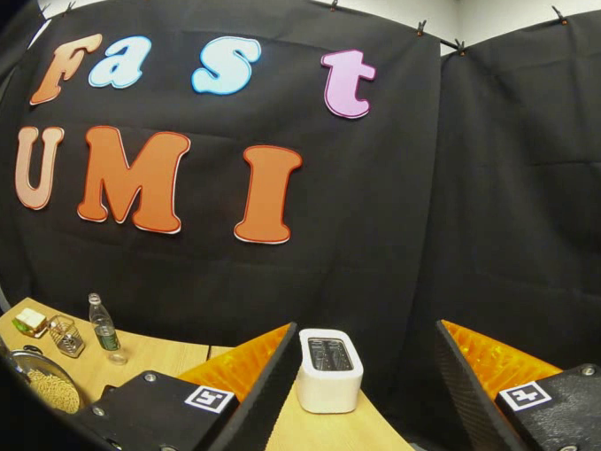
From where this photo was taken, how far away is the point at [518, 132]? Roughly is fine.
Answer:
55 centimetres
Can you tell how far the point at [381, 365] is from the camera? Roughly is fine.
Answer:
99 centimetres
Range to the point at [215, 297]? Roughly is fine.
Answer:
82 centimetres
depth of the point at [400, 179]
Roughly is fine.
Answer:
84 centimetres
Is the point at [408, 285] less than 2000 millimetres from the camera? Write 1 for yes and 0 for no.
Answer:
1
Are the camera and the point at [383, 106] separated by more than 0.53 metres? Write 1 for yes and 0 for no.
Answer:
1
